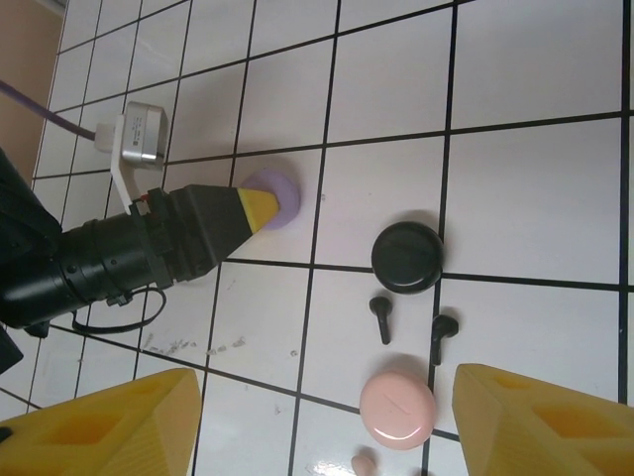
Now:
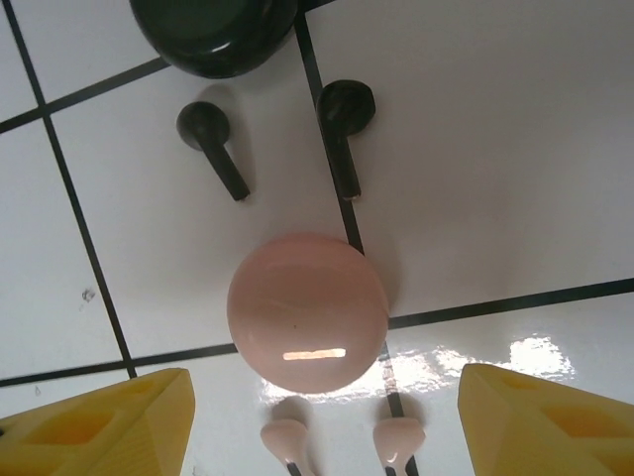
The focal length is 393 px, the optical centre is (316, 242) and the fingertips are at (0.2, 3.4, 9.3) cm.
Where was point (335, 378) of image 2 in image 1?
[400, 444]
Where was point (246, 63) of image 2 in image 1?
[409, 292]
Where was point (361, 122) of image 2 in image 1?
[449, 335]
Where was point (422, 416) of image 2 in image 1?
out of view
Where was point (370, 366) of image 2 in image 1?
[419, 445]
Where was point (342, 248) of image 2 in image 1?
[423, 386]
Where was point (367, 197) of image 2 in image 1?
[442, 365]
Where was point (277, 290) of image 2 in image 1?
[388, 393]
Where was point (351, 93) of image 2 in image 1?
[449, 321]
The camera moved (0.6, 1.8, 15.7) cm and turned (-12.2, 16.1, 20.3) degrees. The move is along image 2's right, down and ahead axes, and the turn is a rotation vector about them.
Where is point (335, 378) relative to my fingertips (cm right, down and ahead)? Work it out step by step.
In image 1: (400, 444)
Lens distortion: small
Corrected for the turn = (400, 444) rotated by (12.2, -16.1, -20.3) degrees = (332, 325)
Shift in y = 325 - 378 = -53 px
Pixels from centre = 325 - 242 = 83 px
Depth = (focal length * move down - pixels from centre * move ahead) / shift = (393 * 1.8 - 83 * 15.7) / (-53) = (707.4 - 1303.1) / (-53) = -595.7 / (-53) = 11.2 cm
Right of the camera = (x - centre x) * depth / focal length = (335 - 316) * 11.2 / 393 = 0.5 cm
Down from the camera = (y - centre y) * depth / focal length = (378 - 242) * 11.2 / 393 = 3.9 cm
Offset = (right, down, depth) - fingertips = (0.5, 3.9, 11.2) - (0.2, 3.4, 9.3) = (0.3, 0.5, 1.9) cm
Would closing now pinch that exact spot? maybe
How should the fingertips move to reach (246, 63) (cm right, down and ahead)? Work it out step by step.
In image 1: (409, 292)
Lens distortion: small
Corrected for the turn = (409, 292) rotated by (12.2, -16.1, -20.3) degrees = (295, 194)
Shift in y = 194 - 63 = 131 px
Pixels from centre = 194 - 242 = -48 px
Depth = (focal length * move down - pixels from centre * move ahead) / shift = (393 * 1.8 - (-48) * 15.7) / 131 = (707.4 - (-753.6)) / 131 = 1461 / 131 = 11.2 cm
Right of the camera = (x - centre x) * depth / focal length = (246 - 316) * 11.2 / 393 = -2.0 cm
Down from the camera = (y - centre y) * depth / focal length = (63 - 242) * 11.2 / 393 = -5.1 cm
Offset = (right, down, depth) - fingertips = (-2.0, -5.1, 11.2) - (0.2, 3.4, 9.3) = (-2.2, -8.5, 1.9) cm
Would closing now pinch that exact spot? no
